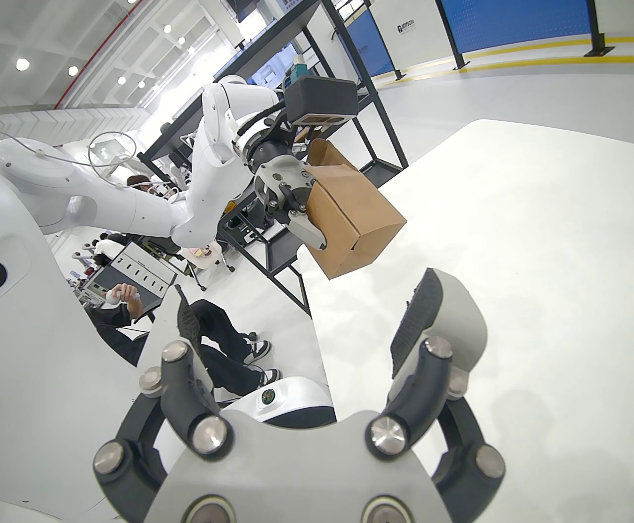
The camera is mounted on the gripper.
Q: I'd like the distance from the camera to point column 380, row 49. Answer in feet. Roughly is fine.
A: 11
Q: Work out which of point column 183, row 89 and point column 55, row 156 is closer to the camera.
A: point column 55, row 156
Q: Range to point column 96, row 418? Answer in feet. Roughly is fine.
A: 1
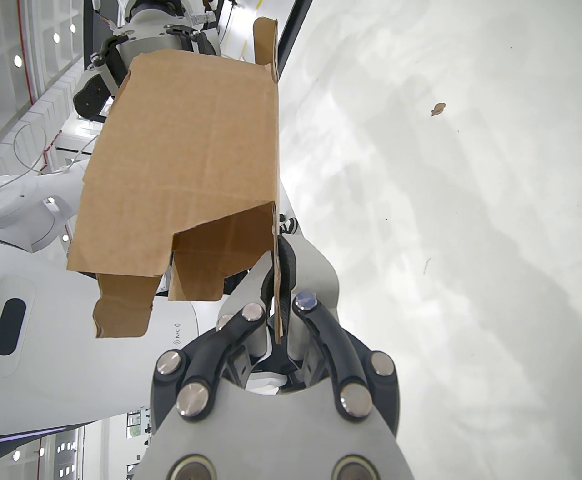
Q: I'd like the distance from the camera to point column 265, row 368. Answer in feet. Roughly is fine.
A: 2
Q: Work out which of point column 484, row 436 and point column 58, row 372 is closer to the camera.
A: point column 484, row 436
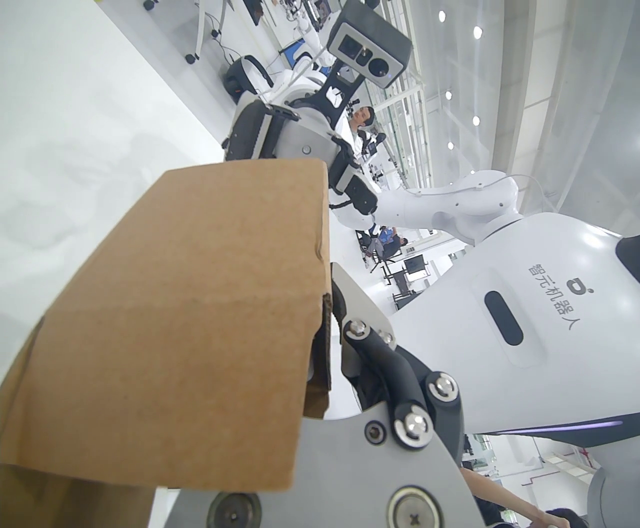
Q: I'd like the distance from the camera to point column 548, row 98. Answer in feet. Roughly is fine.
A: 12
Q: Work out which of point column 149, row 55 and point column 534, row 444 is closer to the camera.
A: point column 149, row 55
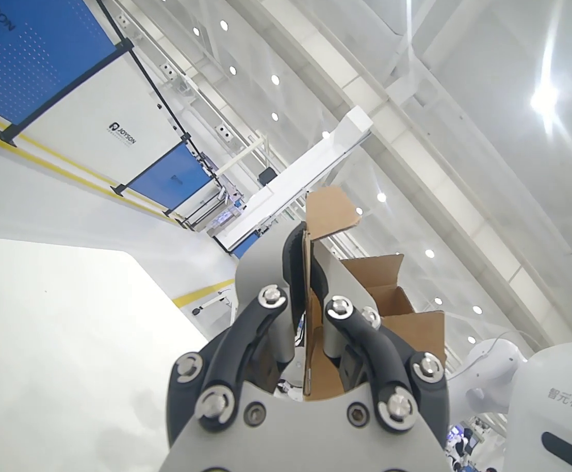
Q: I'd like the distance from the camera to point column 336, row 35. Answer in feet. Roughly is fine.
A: 13
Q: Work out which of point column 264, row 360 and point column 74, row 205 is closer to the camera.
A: point column 264, row 360
